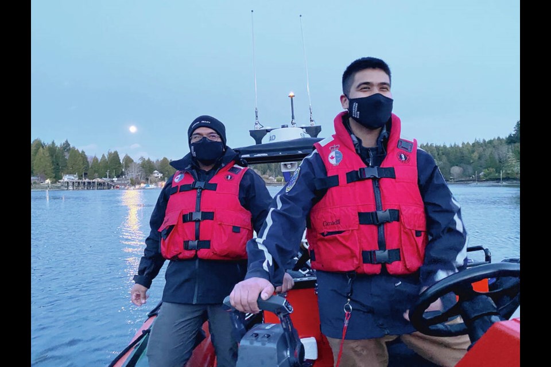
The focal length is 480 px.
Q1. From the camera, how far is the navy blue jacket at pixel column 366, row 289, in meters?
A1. Approx. 1.586 m.

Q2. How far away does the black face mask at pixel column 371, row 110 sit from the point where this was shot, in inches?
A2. Approx. 66.1 in.

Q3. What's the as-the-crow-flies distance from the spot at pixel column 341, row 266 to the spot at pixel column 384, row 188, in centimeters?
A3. Approx. 30.4 cm.

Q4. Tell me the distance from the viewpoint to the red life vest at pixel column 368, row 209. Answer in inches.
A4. Approx. 63.4 in.

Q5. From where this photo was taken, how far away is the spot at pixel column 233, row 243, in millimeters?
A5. Approx. 2166 mm.

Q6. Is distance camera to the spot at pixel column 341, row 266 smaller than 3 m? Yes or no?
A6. Yes.

